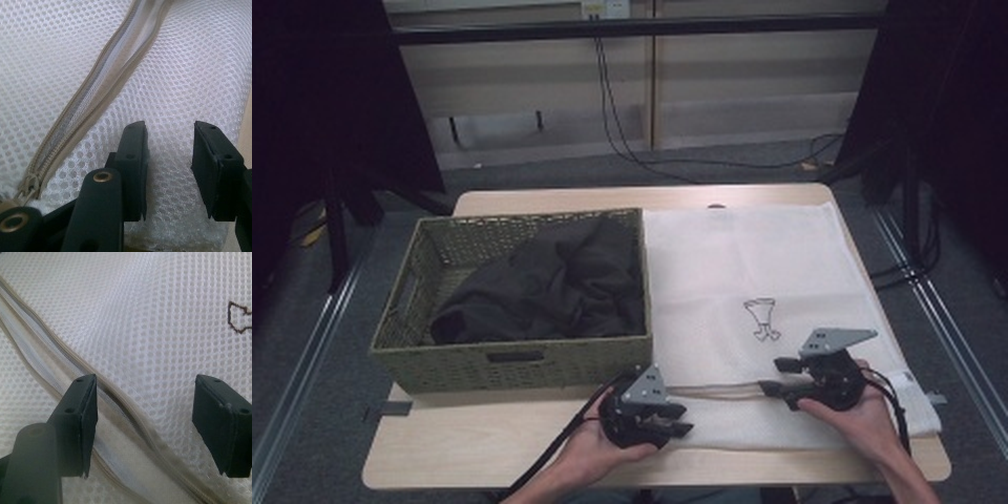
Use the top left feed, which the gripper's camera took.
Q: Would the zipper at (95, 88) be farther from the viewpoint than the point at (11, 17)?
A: No
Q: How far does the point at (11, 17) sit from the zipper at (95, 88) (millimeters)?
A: 80 millimeters
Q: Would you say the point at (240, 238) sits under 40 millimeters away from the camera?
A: No
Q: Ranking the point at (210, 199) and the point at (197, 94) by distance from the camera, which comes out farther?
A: The point at (197, 94)
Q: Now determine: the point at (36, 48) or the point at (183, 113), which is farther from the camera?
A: The point at (36, 48)
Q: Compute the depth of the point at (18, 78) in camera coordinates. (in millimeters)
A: 117 millimeters
